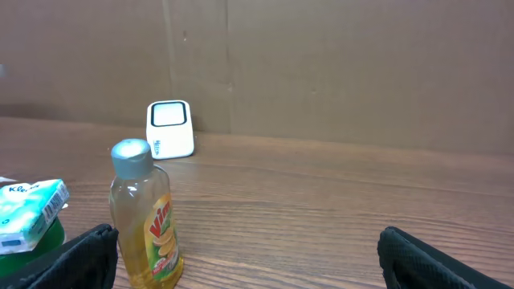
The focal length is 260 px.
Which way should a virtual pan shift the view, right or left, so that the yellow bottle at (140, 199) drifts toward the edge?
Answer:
Right
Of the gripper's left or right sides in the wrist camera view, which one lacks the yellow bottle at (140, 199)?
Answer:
Right
